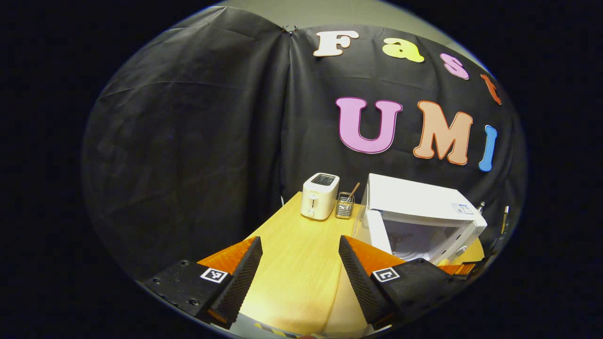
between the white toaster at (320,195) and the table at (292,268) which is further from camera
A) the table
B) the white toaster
B) the white toaster
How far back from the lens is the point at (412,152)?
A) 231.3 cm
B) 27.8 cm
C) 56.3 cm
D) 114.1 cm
C) 56.3 cm
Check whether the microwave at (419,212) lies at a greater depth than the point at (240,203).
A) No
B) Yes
A) No
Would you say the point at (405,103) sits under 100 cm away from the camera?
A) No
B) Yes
B) Yes
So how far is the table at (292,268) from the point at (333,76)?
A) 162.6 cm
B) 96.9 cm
B) 96.9 cm
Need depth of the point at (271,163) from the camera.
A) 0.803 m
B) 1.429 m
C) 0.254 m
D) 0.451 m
A) 0.803 m
